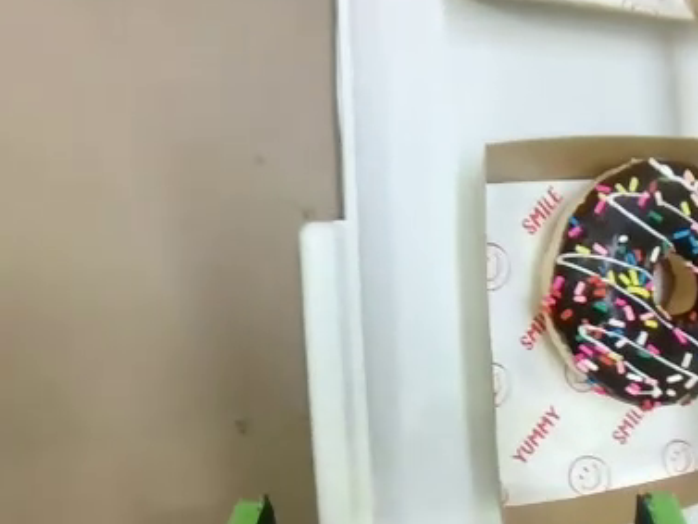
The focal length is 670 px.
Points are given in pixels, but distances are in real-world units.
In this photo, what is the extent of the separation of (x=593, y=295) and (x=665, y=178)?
0.044 meters

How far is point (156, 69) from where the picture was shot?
22.5 cm

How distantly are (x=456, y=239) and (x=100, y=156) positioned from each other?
0.126 m

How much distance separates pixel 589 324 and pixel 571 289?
1.2cm

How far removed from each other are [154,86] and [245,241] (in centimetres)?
6.4

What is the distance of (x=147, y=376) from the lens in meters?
0.228

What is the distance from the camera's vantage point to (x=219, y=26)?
0.739 feet

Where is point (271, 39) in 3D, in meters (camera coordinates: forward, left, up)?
(0.226, 0.028, 0.077)

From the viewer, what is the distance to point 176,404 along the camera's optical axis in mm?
229

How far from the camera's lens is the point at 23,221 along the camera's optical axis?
8.86 inches

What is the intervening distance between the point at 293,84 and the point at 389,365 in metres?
0.101

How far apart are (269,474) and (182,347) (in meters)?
0.055

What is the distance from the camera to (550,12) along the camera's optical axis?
0.220m

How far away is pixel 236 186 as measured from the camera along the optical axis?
0.747 feet

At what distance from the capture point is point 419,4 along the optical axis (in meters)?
0.215

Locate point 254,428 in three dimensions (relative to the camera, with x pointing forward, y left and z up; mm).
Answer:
(231, 34, -58)

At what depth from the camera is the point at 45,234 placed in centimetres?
22.5

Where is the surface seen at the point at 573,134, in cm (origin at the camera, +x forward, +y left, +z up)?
(22.0, -7.6, 4.5)
